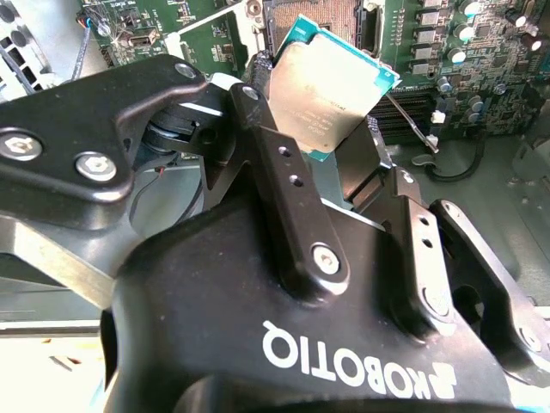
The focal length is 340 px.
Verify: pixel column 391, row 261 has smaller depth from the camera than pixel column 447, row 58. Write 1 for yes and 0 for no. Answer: 1
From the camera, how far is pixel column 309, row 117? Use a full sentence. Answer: From where the picture was taken, pixel column 309, row 117 is about 13.5 cm away.
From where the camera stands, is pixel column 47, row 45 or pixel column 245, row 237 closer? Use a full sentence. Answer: Of the two, pixel column 47, row 45 and pixel column 245, row 237, the one nearest the camera is pixel column 245, row 237.
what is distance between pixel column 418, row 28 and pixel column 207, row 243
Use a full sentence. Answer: The distance of pixel column 418, row 28 from pixel column 207, row 243 is about 21.5 cm.
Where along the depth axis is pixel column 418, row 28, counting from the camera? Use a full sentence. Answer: Pixel column 418, row 28 sits 21.0 cm from the camera.
